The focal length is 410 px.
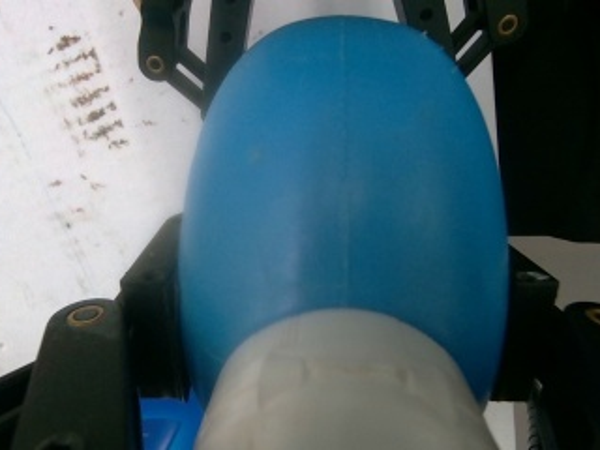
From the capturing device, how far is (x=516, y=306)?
79 mm

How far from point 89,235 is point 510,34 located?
28.4 cm

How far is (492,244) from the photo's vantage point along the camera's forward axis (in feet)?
0.241

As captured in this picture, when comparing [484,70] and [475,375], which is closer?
[475,375]

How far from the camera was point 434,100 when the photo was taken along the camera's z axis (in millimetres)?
72

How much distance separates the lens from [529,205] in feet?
1.173

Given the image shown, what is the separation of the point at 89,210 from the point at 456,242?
278mm

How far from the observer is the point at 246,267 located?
0.226ft

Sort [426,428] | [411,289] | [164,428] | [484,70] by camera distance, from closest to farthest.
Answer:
[426,428] < [411,289] < [484,70] < [164,428]

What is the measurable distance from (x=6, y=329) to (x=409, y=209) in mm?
389

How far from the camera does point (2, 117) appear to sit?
0.263 meters

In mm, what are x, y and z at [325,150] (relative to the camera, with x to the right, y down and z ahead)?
(4, -12, 68)

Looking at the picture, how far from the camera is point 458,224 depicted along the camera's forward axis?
70 mm

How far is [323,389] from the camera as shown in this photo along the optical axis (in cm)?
5.0

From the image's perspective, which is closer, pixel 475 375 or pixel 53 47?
pixel 475 375

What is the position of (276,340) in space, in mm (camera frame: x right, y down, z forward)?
(-3, 17, 58)

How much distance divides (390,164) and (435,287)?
0.022 metres

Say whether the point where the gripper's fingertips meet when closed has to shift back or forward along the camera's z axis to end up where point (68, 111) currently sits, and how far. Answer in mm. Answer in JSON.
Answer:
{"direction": "forward", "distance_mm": 145}

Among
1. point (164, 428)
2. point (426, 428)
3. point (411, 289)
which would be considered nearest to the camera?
point (426, 428)

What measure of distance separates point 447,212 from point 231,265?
38mm

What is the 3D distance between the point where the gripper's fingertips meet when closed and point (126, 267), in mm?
229

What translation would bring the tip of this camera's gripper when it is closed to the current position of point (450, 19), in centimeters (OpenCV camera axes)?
(7.7, -11.8, 10.9)

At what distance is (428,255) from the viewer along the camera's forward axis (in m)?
0.068

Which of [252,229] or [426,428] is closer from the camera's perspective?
[426,428]

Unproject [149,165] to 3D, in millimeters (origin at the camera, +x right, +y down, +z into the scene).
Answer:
(-101, -39, 268)

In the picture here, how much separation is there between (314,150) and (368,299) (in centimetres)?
2.6

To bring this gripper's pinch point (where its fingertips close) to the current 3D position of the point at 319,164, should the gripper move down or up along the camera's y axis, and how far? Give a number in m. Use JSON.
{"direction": "up", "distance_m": 0.018}
